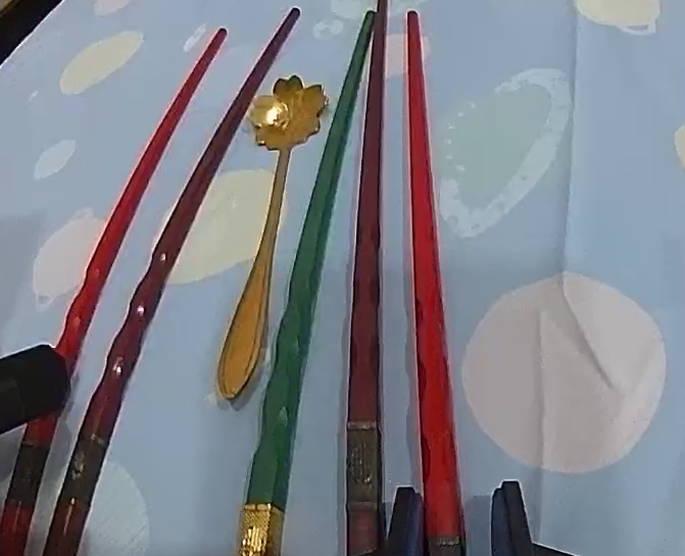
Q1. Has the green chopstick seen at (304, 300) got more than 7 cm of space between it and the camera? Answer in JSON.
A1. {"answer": true}

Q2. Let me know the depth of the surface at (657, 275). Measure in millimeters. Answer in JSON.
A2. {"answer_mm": 137}

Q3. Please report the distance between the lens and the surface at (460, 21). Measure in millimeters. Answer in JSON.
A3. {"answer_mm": 226}

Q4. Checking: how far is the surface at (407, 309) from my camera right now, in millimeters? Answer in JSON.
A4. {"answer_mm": 153}

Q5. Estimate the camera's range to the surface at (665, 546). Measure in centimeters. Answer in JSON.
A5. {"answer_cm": 10.1}

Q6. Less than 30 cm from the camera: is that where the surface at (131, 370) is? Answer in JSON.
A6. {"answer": true}

